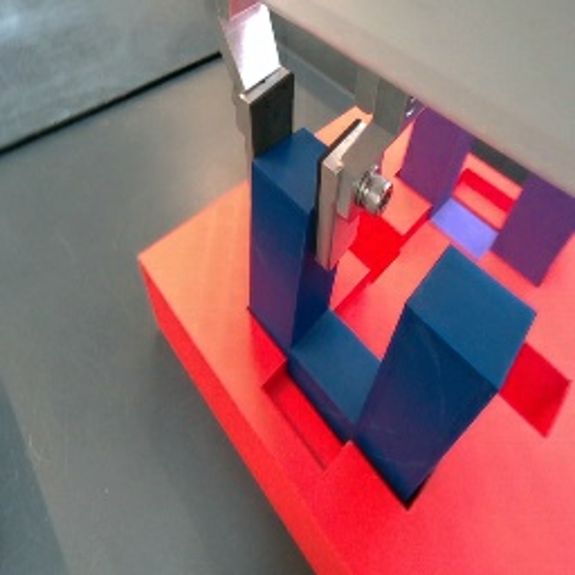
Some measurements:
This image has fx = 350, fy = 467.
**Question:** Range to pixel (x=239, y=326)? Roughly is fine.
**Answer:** Maybe 182 millimeters.

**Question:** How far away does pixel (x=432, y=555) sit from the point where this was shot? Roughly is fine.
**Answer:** 135 millimeters.

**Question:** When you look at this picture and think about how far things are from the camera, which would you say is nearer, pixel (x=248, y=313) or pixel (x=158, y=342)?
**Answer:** Pixel (x=248, y=313) sits closer.

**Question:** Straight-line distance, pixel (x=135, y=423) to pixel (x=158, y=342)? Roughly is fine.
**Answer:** Somewhere around 43 millimeters.

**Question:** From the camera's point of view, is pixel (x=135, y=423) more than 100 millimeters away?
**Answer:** yes

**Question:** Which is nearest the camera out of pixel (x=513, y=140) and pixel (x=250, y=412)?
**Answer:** Closer: pixel (x=513, y=140)

